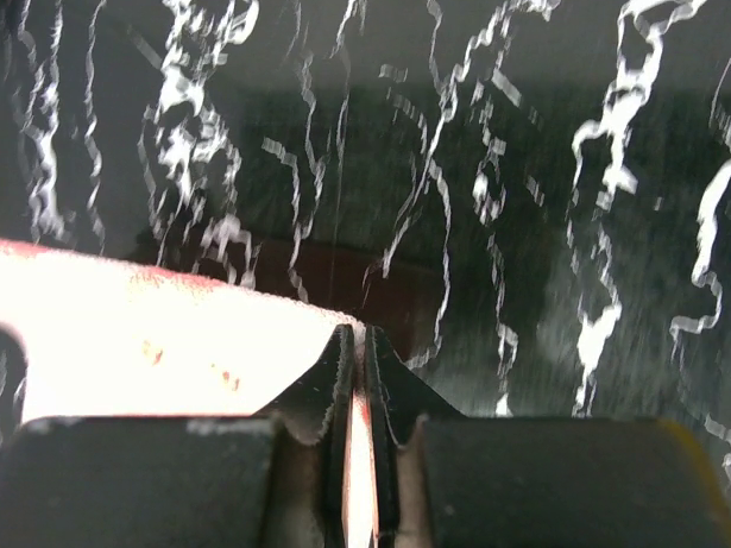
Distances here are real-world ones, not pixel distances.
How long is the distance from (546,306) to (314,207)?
0.121 m

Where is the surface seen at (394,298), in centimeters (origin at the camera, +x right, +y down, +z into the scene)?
(1.4, 1.2, 23.1)

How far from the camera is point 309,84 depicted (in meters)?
0.232

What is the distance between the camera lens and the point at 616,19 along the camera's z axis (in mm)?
191

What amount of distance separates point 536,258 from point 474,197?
0.039m

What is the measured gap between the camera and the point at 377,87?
222mm

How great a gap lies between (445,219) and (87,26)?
0.771 ft

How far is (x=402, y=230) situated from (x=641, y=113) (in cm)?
11.2

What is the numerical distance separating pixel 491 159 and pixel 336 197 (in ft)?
0.250

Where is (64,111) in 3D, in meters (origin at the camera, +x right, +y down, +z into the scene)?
(-0.181, -0.098, 0.278)

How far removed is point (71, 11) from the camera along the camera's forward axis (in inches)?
10.58

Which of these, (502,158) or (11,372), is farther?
(11,372)

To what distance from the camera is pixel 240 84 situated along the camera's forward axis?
243 mm

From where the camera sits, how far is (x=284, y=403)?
8.7cm

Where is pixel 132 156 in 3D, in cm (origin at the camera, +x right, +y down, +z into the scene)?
(-13.4, -6.8, 26.7)

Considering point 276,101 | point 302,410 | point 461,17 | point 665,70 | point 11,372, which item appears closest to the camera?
point 302,410

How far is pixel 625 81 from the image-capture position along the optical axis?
0.192 meters

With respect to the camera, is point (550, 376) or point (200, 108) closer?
point (550, 376)

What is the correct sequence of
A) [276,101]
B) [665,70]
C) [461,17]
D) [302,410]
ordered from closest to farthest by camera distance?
[302,410], [665,70], [461,17], [276,101]

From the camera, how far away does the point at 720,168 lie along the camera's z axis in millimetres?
186

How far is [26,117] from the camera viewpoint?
0.287 m

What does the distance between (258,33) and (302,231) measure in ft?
0.338

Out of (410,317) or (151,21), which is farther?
(151,21)
